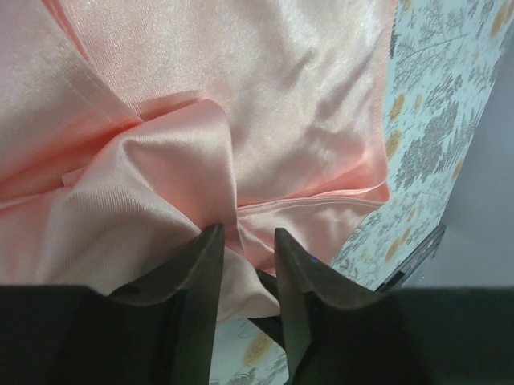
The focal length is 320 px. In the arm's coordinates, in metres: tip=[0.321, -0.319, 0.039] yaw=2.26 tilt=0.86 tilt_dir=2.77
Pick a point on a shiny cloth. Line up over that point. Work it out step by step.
Shiny cloth: at (161, 119)
Where the gripper would land: (219, 217)
Gap right in the image: about -0.029 m
Gap up in the image: about 0.058 m
Image right, in the arm's axes = (cos(yaw), sin(yaw)) = (cos(2.26), sin(2.26)) = (-0.636, 0.772)
Image up, in the arm's axes = (-sin(yaw), cos(yaw)) = (-0.772, -0.636)
Move = gap right * image right + gap up * image up = -0.029 * (-0.636, 0.772) + 0.058 * (-0.772, -0.636) = (-0.026, -0.059) m
New position = tip + move = (0.321, -0.319) + (-0.026, -0.059) = (0.295, -0.378) m
Length of the move = sqrt((-0.026)^2 + (-0.059)^2) = 0.064 m
Already lined up (within 0.02 m)? 0.064 >= 0.02, so no
